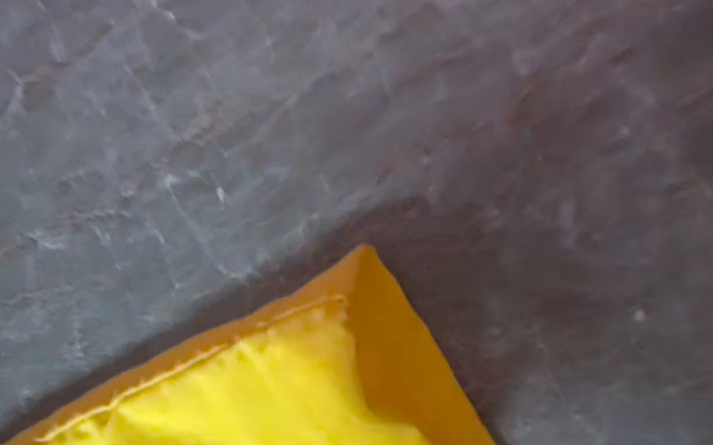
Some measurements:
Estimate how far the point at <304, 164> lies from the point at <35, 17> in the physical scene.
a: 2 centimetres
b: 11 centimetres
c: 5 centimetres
b
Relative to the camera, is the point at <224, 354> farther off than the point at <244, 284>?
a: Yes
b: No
b
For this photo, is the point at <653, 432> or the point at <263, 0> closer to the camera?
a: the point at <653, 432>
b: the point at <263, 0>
a
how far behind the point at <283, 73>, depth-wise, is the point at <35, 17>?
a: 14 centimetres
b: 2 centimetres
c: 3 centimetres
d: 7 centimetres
c
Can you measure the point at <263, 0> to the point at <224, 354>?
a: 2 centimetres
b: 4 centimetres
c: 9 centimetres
c
